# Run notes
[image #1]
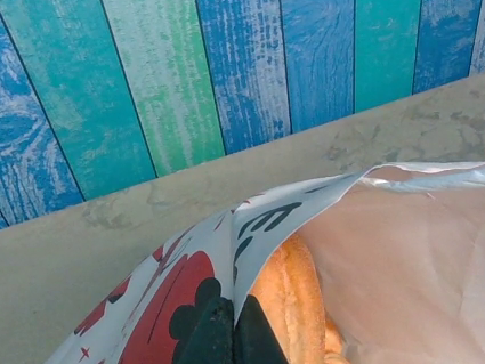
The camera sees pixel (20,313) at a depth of 42.6 cm.
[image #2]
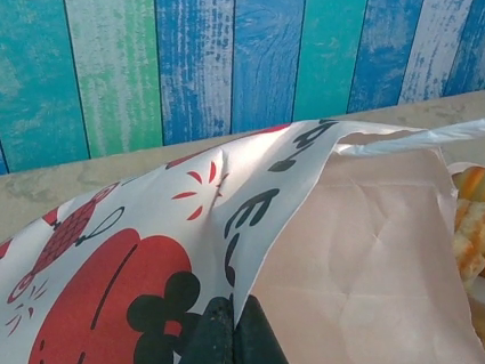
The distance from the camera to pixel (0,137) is 49.5 cm.
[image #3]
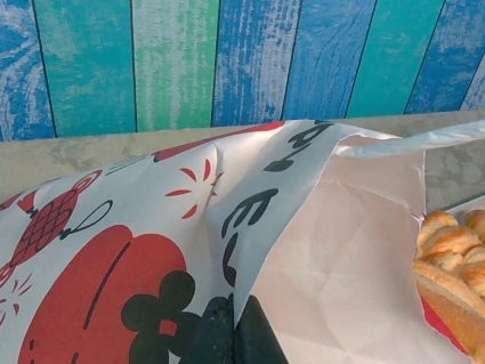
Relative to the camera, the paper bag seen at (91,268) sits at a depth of 14.9 cm.
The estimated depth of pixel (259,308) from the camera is 8.6 cm.
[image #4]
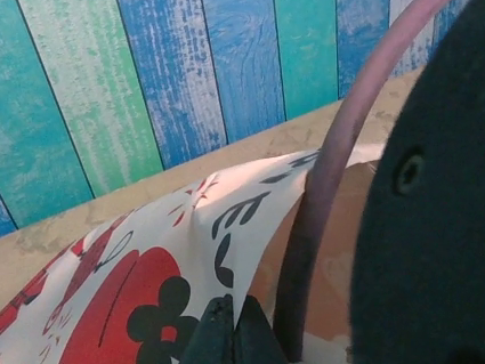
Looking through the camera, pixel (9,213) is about 51.1 cm away.
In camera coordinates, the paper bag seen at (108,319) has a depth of 14.9 cm.
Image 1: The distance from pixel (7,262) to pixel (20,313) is 7.6 cm.
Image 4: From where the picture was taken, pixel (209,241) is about 12.7 cm away.
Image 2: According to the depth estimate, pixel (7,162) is 51.3 cm from the camera.
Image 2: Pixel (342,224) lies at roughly 16.1 cm from the camera.
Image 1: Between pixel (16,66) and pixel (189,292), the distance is 40.9 cm.
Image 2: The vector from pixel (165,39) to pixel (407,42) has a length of 36.0 cm.
